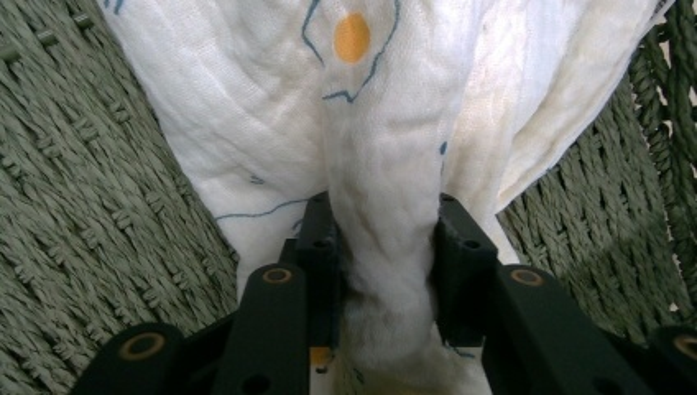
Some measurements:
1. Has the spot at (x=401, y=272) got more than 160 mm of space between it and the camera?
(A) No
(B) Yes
A
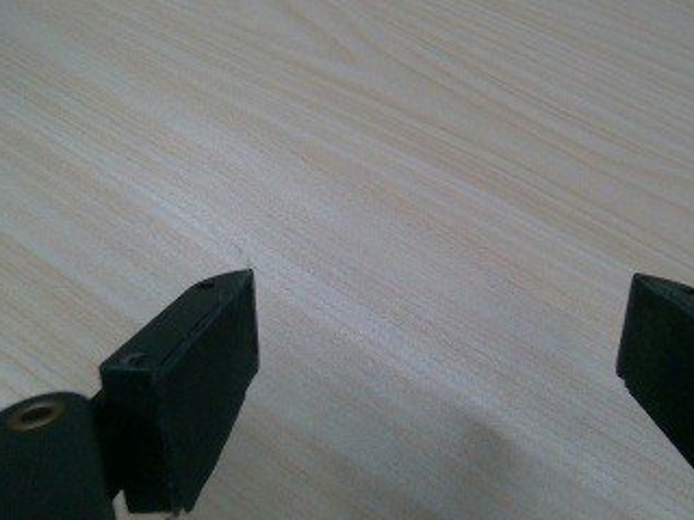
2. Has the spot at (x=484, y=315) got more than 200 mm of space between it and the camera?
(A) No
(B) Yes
A
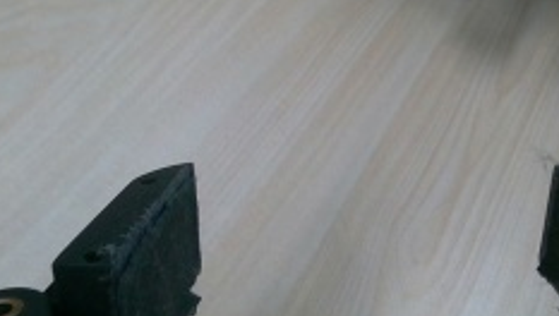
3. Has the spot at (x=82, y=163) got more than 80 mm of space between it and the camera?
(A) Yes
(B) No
A
